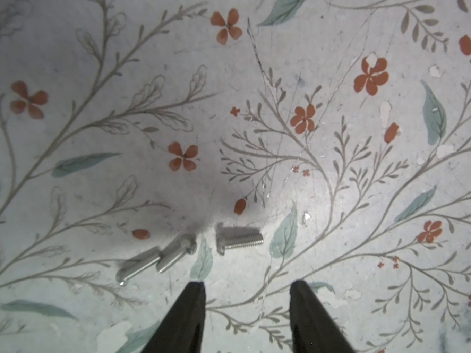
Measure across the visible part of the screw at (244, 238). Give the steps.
Physical size ≈ 2.3 cm
Opposite edges: (216, 246), (260, 234)
Apparent size = sqrt((260 - 216)^2 + (246 - 234)^2) = 46 px
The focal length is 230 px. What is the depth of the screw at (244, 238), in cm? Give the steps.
Distance = focal length * physical size / apparent size = 230 * 2.3 / 46 = 11.5 cm
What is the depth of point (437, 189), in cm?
13.0
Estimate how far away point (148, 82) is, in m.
0.095
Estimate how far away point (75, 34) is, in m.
0.088
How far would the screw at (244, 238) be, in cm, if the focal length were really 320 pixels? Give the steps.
Distance = focal length * physical size / apparent size = 320 * 2.3 / 46 = 16.0 cm
